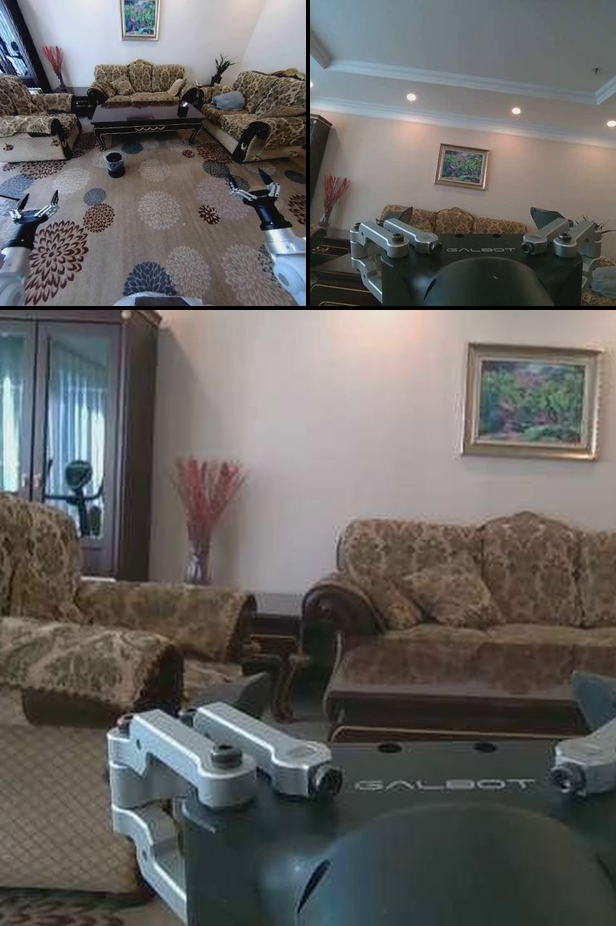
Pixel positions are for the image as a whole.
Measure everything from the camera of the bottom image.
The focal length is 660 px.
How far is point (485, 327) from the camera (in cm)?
382.7
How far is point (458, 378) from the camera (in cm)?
383.3
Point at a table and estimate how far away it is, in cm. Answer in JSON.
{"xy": [519, 683], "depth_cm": 189.2}
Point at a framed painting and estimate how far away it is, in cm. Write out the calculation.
Pixel: (532, 400)
Opposite edges: (466, 399), (597, 404)
Span in the image = sqrt((597 - 466)^2 + (404 - 399)^2) = 131 px
True span ≈ 76.8 cm
Depth = focal length * true span / span in the image = 660 * 76.8 / 131 = 386.9 cm
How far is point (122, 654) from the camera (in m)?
1.45
